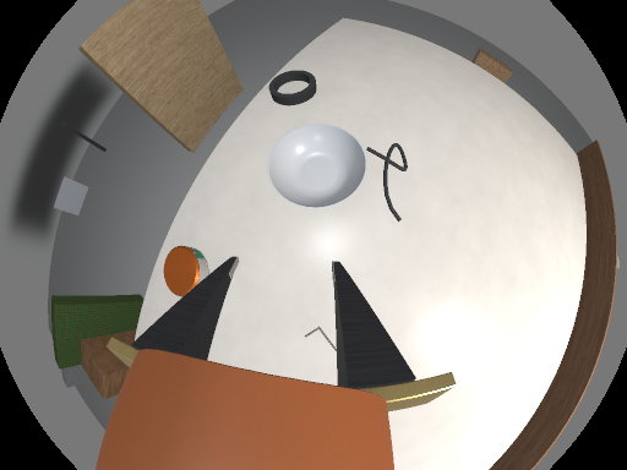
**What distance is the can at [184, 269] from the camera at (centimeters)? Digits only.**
28.5

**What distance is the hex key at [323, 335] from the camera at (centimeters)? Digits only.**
28.1

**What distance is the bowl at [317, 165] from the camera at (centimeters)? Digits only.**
32.6

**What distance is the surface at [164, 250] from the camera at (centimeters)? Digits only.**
33.4

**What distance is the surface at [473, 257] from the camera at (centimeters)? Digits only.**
27.8

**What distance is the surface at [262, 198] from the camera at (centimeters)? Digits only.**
32.9

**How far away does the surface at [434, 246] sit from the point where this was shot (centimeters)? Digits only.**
28.9

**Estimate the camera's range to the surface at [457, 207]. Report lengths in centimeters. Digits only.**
29.5

